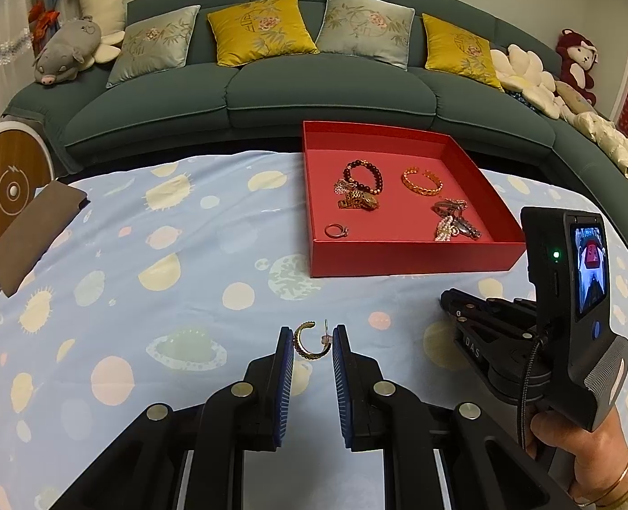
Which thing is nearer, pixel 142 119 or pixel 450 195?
pixel 450 195

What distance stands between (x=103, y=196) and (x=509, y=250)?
538mm

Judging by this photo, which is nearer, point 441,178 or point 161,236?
point 161,236

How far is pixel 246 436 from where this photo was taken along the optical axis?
0.063 meters

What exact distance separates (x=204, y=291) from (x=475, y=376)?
25.6cm

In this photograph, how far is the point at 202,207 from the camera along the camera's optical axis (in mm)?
316

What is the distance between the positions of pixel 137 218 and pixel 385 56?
3.876 ft

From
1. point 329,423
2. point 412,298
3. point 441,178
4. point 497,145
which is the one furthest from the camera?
point 497,145

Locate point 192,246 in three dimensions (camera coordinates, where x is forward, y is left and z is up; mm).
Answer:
(274, 127, 9)

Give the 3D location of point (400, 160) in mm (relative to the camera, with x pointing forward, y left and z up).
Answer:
(407, -135, 150)

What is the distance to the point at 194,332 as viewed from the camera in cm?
21.6

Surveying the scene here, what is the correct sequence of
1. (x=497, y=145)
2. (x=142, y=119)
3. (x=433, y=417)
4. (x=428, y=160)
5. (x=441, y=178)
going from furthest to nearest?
(x=497, y=145) → (x=142, y=119) → (x=428, y=160) → (x=441, y=178) → (x=433, y=417)

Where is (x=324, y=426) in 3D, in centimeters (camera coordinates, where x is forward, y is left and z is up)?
(17.4, -0.8, -12.3)

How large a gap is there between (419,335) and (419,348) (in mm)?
13

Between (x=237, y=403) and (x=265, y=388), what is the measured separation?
13mm

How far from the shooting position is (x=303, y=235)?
0.958ft

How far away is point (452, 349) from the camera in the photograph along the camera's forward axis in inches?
8.44

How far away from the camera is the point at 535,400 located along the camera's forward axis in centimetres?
10.0

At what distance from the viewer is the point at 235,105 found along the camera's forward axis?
2.516ft

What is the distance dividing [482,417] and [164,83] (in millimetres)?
1141

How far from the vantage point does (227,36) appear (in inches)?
34.01

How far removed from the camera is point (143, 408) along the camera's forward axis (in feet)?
0.546

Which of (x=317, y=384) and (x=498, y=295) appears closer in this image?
(x=317, y=384)
